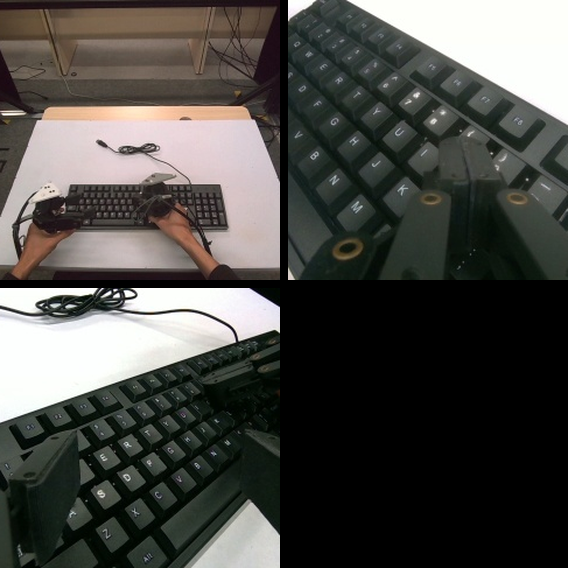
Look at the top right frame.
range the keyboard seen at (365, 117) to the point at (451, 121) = 0.05 metres.
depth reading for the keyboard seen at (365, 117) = 0.13 metres.
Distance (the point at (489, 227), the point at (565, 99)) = 0.10 metres.
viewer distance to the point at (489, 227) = 0.07 metres.
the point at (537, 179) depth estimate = 0.10 metres.
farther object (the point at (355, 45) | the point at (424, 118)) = The point at (355, 45).
